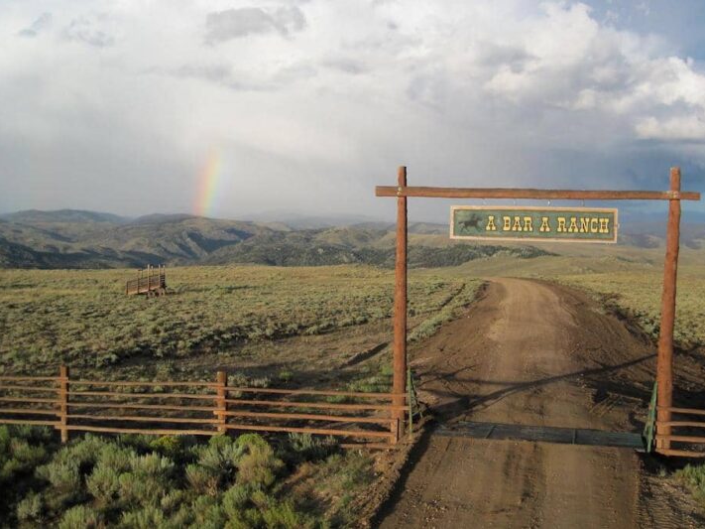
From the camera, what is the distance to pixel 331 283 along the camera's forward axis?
5280 centimetres

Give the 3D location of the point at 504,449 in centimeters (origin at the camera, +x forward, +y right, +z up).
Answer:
(888, 243, -296)

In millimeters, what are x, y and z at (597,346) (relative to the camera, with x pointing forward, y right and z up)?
(19480, 8631, -2902)

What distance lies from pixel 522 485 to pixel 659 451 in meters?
2.80

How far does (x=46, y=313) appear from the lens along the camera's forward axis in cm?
2967

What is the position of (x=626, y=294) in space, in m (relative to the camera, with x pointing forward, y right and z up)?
(41.15, 20.39, -2.22)

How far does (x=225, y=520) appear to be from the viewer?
7.25 metres

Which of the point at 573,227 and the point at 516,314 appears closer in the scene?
the point at 573,227

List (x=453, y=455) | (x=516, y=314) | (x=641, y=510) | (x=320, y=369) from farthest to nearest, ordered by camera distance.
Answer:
(x=516, y=314)
(x=320, y=369)
(x=453, y=455)
(x=641, y=510)

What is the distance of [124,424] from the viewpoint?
481 inches

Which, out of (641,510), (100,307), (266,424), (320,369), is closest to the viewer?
(641,510)

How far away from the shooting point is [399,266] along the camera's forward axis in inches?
368

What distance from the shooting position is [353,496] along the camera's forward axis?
300 inches

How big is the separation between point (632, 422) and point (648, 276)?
60.7 meters

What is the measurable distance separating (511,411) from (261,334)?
14.7 m

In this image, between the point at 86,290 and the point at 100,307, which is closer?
the point at 100,307

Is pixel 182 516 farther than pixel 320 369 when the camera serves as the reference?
No

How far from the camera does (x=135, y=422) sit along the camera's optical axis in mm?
12554

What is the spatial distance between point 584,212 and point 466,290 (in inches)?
1353

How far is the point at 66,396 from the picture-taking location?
1082 centimetres

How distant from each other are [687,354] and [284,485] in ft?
62.5

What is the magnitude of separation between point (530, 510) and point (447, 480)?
123 cm

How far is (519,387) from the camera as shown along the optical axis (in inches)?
531
